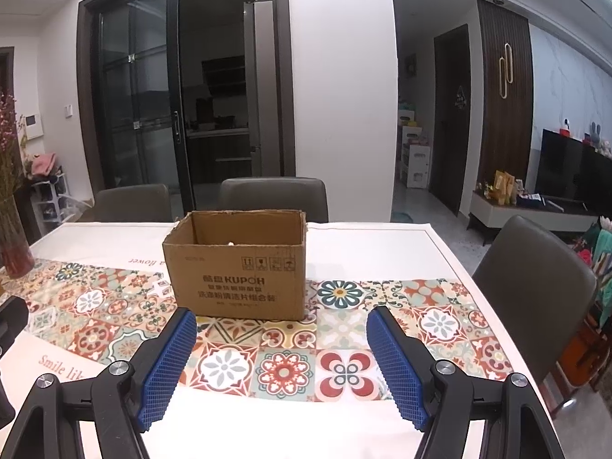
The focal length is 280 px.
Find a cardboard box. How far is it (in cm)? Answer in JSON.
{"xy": [235, 263], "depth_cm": 43.0}
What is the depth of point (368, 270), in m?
0.61
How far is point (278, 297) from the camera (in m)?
0.45
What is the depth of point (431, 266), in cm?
60.3
